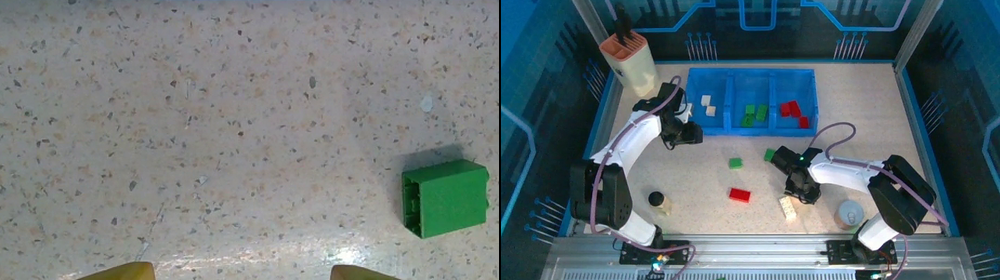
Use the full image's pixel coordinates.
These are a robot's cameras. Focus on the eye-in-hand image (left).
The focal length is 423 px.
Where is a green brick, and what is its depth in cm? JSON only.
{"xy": [445, 197], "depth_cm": 20.9}
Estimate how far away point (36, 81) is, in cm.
17.2
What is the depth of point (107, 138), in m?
0.18
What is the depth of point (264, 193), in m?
0.20
